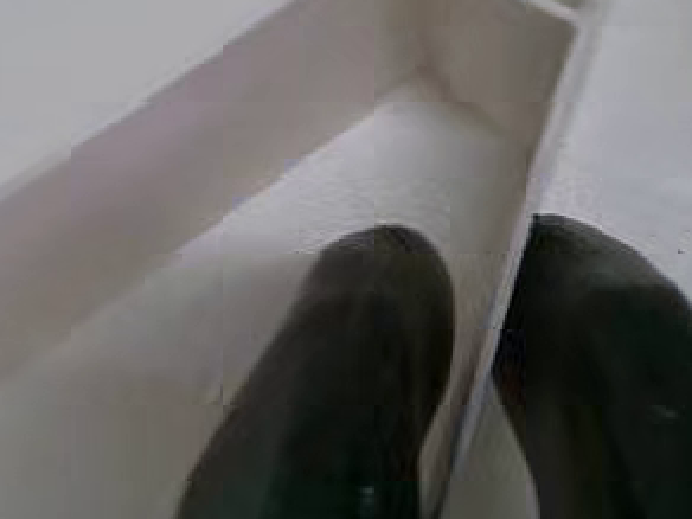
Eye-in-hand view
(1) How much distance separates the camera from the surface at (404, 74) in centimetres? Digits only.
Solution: 12.7
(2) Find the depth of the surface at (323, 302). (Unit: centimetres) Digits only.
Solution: 7.7
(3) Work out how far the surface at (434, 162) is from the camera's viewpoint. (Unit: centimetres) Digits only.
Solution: 12.4
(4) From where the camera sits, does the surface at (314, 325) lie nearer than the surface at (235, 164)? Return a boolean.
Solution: true
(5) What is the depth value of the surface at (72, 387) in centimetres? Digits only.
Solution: 12.1
